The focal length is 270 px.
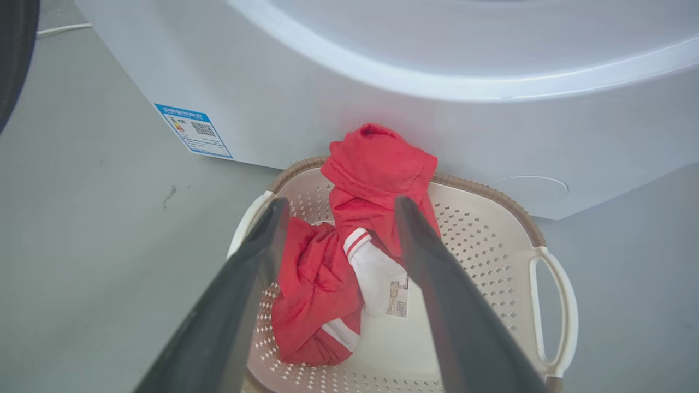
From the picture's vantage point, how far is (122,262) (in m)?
0.386

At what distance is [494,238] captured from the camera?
0.323 meters

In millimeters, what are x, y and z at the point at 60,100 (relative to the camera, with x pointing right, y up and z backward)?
(-562, 175, -501)

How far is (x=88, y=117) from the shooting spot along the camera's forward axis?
48.7cm

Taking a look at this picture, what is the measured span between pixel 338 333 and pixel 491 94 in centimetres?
30.0

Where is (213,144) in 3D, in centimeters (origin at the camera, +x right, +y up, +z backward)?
(-19.9, 6.7, -40.1)

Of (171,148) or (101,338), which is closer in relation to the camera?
(101,338)

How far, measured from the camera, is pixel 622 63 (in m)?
0.195

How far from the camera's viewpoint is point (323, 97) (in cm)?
27.1

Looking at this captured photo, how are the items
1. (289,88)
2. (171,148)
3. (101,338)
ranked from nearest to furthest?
(289,88)
(101,338)
(171,148)

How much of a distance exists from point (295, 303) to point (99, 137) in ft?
1.582

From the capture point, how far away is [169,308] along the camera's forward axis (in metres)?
0.366

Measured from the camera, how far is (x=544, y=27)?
193 mm

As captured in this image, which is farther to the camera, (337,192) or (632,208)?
(632,208)

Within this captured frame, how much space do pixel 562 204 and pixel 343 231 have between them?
323 mm

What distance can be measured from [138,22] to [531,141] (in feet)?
1.275

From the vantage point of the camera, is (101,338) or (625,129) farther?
(101,338)

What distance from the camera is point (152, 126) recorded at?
0.482m

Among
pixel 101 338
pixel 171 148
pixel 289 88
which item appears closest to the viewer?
pixel 289 88

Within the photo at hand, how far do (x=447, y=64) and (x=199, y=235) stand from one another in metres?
0.403

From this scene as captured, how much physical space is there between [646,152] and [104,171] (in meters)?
0.736

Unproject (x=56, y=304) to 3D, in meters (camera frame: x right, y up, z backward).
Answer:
(-0.408, -0.162, -0.357)

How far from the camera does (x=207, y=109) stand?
32.7cm
